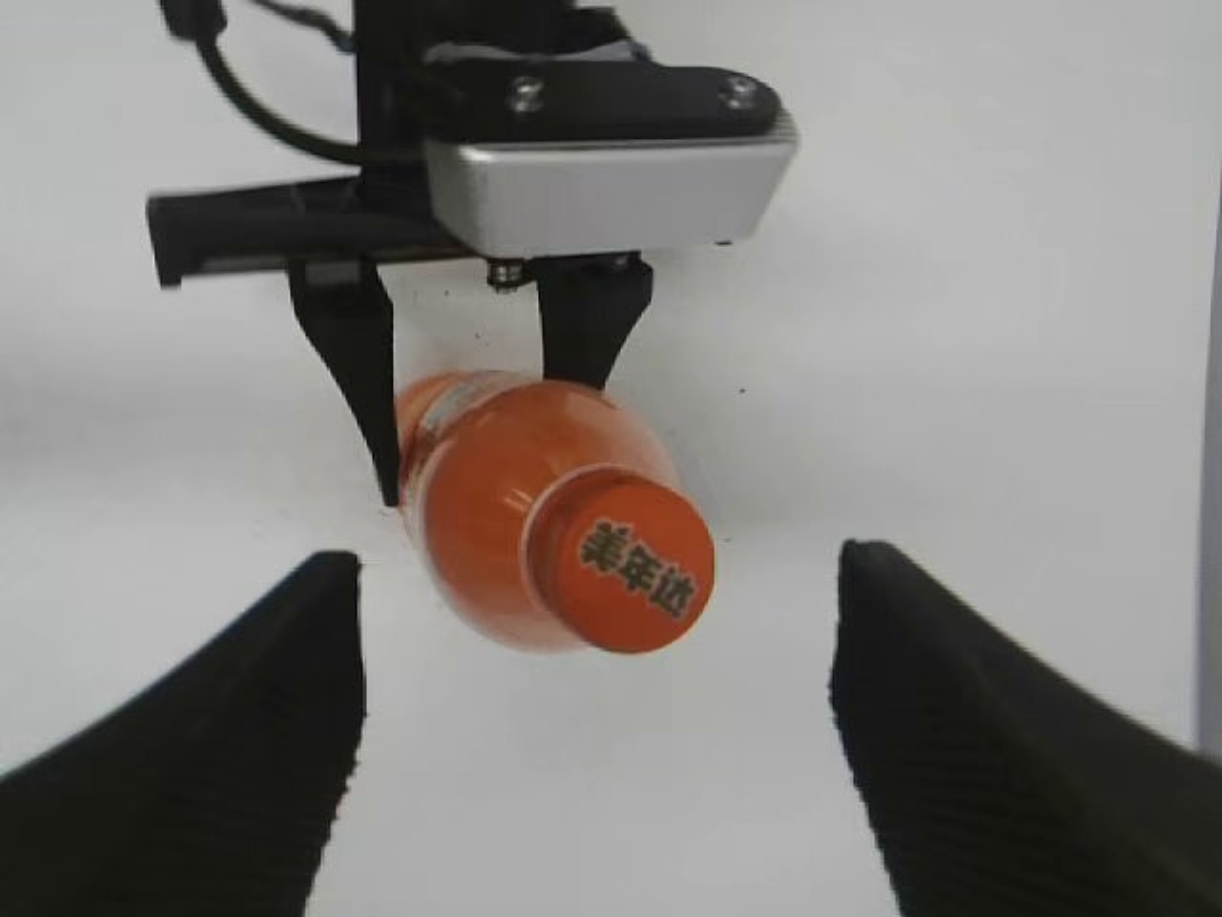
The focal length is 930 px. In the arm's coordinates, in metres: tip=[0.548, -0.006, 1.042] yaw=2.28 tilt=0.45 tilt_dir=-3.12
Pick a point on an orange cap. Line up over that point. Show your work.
Orange cap: at (636, 562)
Where the gripper would land: (536, 559)
Gap right in the picture: about 0.014 m
Gap up in the picture: about 0.000 m
Picture right, in the arm's axes = (cos(yaw), sin(yaw)) = (cos(2.28), sin(2.28)) = (-0.651, 0.759)
Picture up, in the arm's axes = (-sin(yaw), cos(yaw)) = (-0.759, -0.651)
Move = gap right * picture right + gap up * picture up = 0.014 * (-0.651, 0.759) + 0.000 * (-0.759, -0.651) = (-0.009, 0.011) m
Target = tip + move = (0.548, -0.006) + (-0.009, 0.011) = (0.539, 0.005) m
Distance to move = sqrt((-0.009)^2 + 0.011^2) = 0.014 m
Lined up before moving (within 0.02 m)? 0.014 < 0.02, so yes
